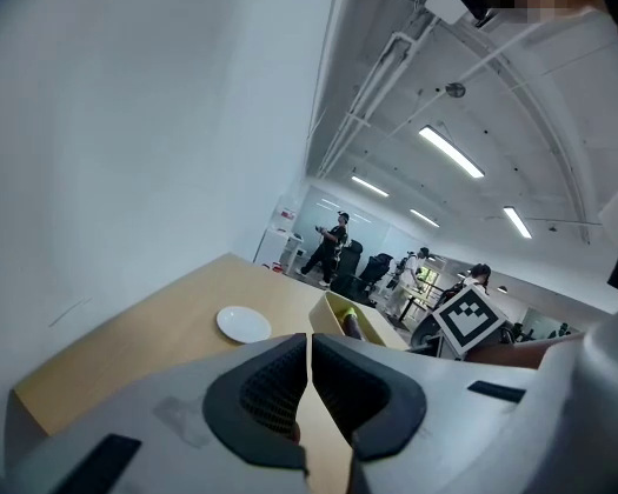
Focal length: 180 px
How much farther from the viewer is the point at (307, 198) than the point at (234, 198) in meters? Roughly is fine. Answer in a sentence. The point at (307, 198) sits 4.1 m further back.
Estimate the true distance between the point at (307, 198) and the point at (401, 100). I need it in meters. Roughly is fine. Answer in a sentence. That's roughly 3.3 m.
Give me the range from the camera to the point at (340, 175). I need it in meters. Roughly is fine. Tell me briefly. About 4.6 m from the camera.
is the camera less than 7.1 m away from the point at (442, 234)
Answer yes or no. Yes
